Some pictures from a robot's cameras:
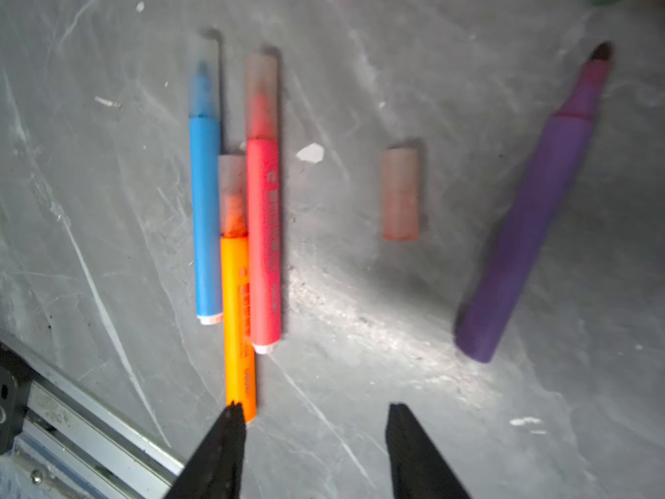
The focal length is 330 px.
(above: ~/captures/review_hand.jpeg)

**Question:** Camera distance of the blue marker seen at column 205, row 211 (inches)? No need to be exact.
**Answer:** About 6 inches from the camera.

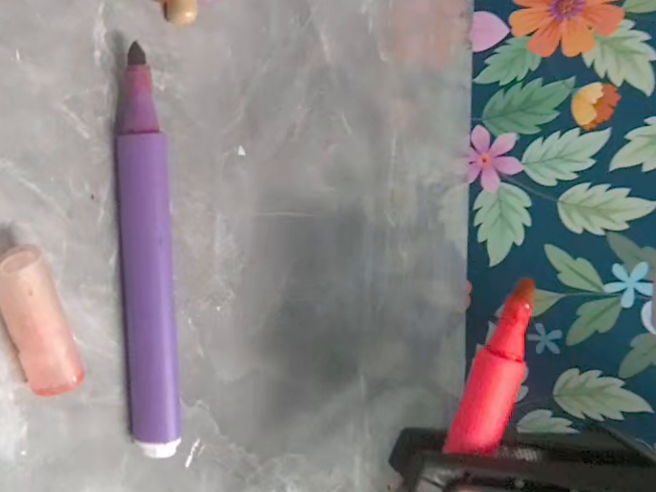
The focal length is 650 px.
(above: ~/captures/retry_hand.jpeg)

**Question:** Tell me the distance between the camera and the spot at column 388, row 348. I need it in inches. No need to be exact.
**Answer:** That's 19 inches.

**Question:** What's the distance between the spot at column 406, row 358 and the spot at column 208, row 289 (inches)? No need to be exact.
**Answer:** I'd say 12 inches.

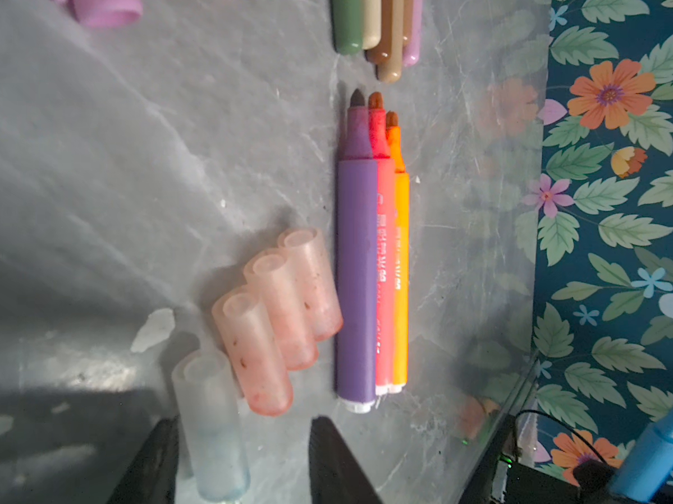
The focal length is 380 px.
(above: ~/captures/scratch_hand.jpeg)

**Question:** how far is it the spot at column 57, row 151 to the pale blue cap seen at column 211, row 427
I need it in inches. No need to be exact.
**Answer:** 3 inches

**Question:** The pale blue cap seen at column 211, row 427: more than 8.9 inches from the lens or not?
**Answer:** No

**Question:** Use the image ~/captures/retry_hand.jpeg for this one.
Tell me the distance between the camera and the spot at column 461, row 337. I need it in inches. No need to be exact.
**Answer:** Estimated at 27 inches.

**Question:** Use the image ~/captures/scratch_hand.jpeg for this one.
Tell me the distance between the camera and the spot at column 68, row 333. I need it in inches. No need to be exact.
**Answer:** The spot at column 68, row 333 sits about 3 inches away.

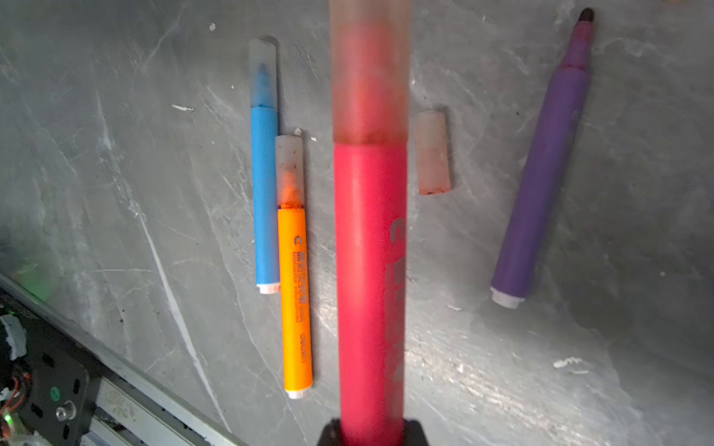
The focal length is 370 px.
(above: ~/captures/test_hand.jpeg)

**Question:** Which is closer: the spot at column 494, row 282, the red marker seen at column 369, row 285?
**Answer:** Closer: the red marker seen at column 369, row 285

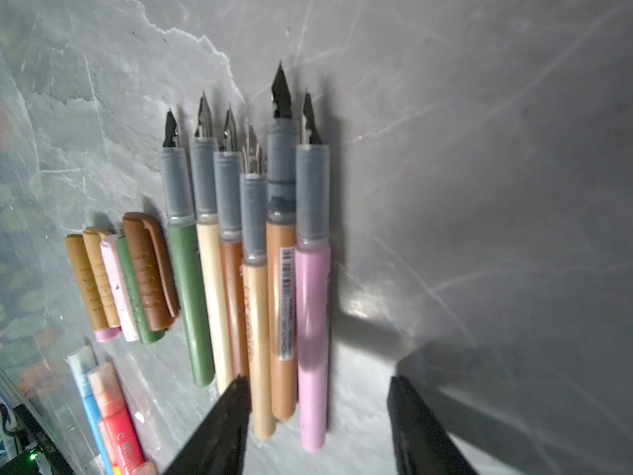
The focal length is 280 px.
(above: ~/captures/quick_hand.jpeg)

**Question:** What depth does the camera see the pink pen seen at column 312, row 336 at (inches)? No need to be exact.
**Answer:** About 4 inches from the camera.

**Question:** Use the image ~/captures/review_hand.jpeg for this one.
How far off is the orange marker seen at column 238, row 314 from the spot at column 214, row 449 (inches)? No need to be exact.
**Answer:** Around 4 inches, point to point.

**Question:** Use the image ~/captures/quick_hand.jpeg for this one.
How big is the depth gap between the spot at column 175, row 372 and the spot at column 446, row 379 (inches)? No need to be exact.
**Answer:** Estimated 3 inches.

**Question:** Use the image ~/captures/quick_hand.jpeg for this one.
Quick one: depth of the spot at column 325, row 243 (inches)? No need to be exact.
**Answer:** Maybe 4 inches.

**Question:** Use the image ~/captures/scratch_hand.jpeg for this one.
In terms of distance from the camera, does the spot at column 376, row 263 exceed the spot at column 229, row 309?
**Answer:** Yes

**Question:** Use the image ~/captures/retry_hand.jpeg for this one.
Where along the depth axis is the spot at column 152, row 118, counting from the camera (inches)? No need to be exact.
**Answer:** The camera is 8 inches from the spot at column 152, row 118.

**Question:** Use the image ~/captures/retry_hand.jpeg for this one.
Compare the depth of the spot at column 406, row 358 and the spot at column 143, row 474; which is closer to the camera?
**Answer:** Looks like the spot at column 143, row 474.

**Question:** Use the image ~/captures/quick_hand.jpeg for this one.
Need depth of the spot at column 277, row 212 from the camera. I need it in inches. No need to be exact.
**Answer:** About 4 inches from the camera.

